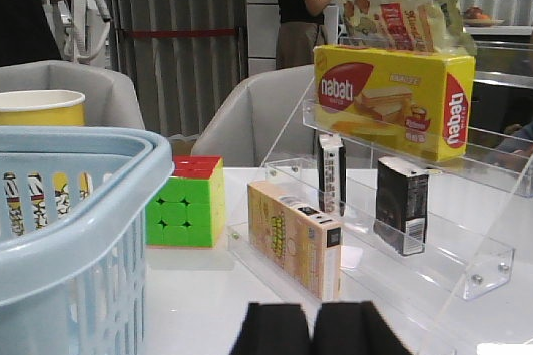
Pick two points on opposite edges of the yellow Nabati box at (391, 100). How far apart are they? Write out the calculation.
Actual size ≈ 9.1 cm
Edges: (388, 147), (395, 50)
Size in the image = √((395 − 388)² + (147 − 50)²) = 97 px
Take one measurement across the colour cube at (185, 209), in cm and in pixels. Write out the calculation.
Actual size ≈ 11.4 cm
Edges: (185, 156), (185, 246)
Size in the image = 246 − 156 = 90 px
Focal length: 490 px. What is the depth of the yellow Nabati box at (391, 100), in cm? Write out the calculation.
Distance from the camera = focal length × actual size ÷ size in the image = 490 × 9.1 ÷ 97 = 46.0 cm
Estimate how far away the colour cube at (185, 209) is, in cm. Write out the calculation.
Distance from the camera = focal length × actual size ÷ size in the image = 490 × 11.4 ÷ 90 = 62.1 cm
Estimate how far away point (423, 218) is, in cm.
41.7
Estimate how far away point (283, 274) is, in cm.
53.4
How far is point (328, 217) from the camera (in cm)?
47.6
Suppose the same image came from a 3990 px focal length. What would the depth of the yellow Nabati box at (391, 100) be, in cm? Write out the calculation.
Distance from the camera = focal length × actual size ÷ size in the image = 3990 × 9.1 ÷ 97 = 374.3 cm
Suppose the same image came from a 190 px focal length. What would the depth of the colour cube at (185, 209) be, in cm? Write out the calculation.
Distance from the camera = focal length × actual size ÷ size in the image = 190 × 11.4 ÷ 90 = 24.1 cm
